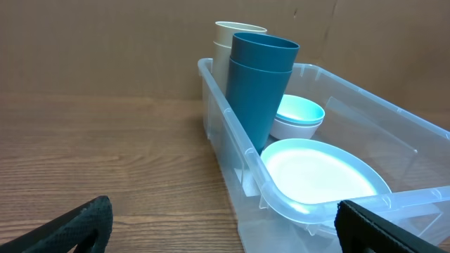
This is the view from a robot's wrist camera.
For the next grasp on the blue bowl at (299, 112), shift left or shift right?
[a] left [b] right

b

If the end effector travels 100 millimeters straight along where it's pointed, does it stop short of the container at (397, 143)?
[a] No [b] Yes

b

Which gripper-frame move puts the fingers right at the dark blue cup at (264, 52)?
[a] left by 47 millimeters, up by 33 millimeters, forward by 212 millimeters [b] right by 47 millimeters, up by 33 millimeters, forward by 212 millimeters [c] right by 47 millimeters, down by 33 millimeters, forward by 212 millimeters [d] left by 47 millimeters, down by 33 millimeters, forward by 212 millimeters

b

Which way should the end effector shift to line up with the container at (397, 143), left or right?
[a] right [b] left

a

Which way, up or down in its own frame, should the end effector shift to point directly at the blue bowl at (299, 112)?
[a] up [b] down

b

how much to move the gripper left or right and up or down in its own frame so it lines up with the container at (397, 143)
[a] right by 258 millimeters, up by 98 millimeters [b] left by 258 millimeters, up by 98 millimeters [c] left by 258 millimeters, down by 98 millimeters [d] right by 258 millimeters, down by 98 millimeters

d

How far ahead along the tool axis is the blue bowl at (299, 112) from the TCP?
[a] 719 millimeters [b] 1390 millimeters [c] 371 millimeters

c

